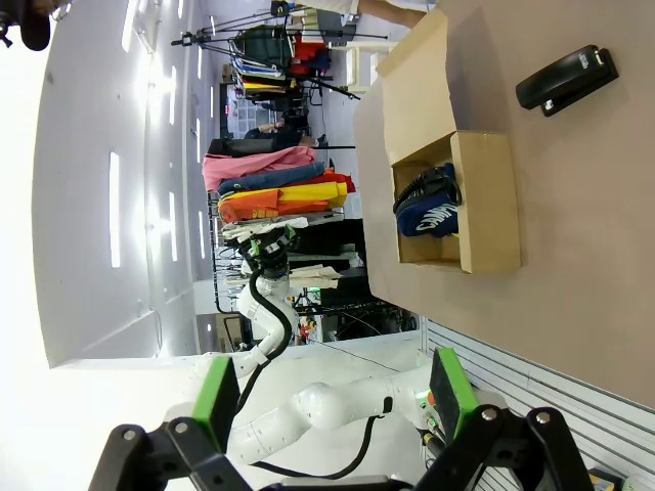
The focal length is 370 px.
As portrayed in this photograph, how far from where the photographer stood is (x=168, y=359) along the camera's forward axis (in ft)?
6.595

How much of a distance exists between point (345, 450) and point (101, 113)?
10.891 ft

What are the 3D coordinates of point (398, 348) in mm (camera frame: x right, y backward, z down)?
(393, -1996, 531)

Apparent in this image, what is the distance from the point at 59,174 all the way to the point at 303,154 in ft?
5.762

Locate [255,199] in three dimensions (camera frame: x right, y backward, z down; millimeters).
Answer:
(-407, -2049, -296)

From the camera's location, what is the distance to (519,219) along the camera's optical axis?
44.6 centimetres

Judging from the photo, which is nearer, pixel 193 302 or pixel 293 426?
pixel 293 426

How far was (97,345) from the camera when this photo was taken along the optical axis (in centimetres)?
249.8

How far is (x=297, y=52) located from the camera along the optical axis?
4.309 metres

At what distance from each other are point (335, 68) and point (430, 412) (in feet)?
15.163

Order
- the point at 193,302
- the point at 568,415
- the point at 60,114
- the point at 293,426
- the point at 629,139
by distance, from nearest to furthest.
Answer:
the point at 629,139, the point at 568,415, the point at 293,426, the point at 60,114, the point at 193,302

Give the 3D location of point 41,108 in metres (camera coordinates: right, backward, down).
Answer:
(-1.893, -1.802, -0.950)

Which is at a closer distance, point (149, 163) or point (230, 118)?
point (149, 163)

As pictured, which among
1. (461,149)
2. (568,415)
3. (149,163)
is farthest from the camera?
(149,163)

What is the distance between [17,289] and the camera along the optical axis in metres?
1.699

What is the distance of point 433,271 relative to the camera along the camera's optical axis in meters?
0.719

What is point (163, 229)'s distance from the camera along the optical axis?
15.378 ft

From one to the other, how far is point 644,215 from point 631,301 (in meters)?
0.084

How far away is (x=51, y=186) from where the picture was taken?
2.001m

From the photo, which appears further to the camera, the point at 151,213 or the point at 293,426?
the point at 151,213

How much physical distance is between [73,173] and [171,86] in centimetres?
339.8

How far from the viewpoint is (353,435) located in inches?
66.17

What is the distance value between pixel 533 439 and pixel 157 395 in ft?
7.040
